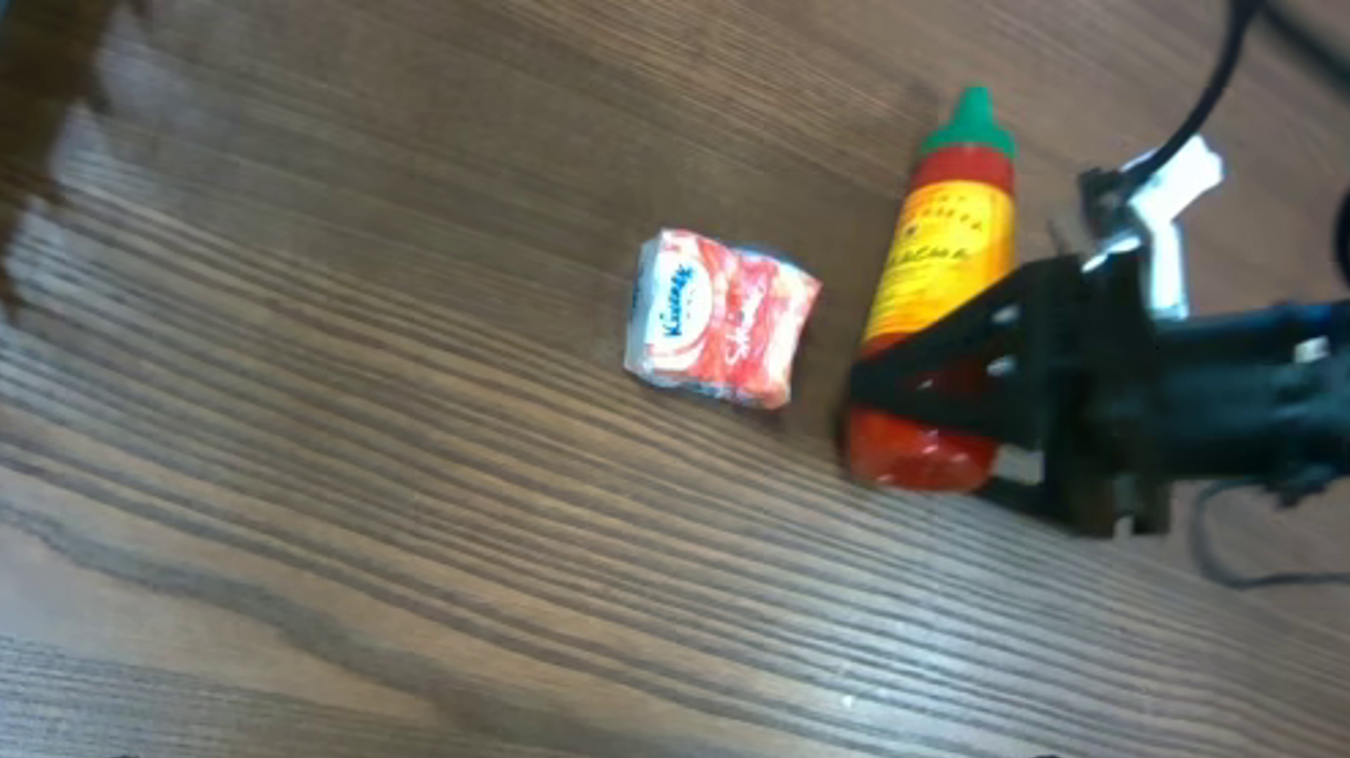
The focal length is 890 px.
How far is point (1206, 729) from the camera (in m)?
0.456
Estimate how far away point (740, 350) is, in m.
0.337
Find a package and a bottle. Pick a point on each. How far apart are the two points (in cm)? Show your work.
Package: at (726, 298), depth ≈ 33.5 cm
Bottle: at (950, 260), depth ≈ 34.5 cm
Gap across the image ≈ 9.1 cm
Depth gap = 34.5 - 33.5 = 1.0 cm
Total distance = √(gap across the image² + depth gap²) = √(9.1² + 1.0²) = 9.2 cm
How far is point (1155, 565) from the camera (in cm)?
44.5
